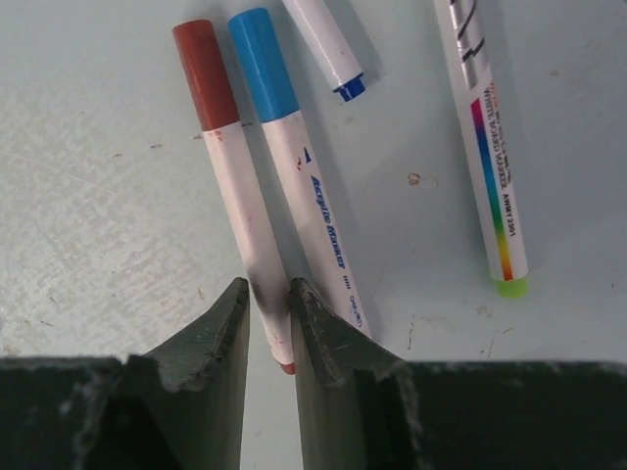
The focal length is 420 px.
[INFO] sideways move to the dark blue cap located at (250,24): 0.005m to the left
[INFO] Euclidean distance to the brown-red cap located at (195,38) from fingertips: 0.082m
[INFO] end effector to the dark blue cap located at (250,24) axial: 0.037m
